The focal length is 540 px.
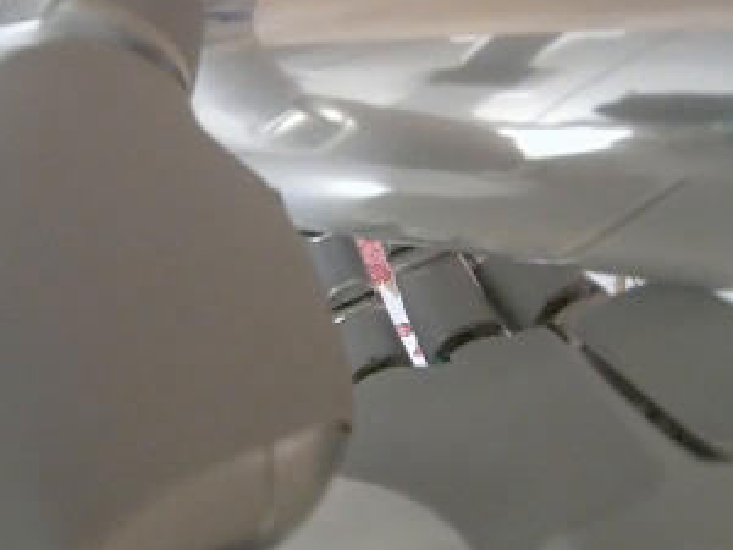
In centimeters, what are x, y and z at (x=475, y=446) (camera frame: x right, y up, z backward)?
(1.2, -1.7, -6.5)

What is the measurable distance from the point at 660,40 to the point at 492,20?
0.89 inches

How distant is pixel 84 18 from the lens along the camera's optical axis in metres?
0.064

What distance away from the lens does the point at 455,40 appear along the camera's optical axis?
0.282ft

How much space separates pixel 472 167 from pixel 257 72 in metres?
0.042

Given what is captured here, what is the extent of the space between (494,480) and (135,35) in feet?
0.214

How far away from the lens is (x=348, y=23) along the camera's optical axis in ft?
0.299

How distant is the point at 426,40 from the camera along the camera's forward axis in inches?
3.43

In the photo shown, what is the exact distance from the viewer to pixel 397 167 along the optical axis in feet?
0.310

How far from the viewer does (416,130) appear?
3.60 inches

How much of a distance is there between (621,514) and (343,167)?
6.3cm

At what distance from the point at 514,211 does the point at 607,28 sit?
2.8 cm

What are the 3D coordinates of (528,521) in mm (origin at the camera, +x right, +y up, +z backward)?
(15, -22, -58)

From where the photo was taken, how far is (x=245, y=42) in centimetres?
9.6

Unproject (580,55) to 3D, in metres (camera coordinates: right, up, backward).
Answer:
(0.031, 0.030, -0.082)

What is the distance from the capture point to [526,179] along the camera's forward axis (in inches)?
3.54

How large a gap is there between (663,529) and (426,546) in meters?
0.021

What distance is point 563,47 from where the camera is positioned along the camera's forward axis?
8.2 cm
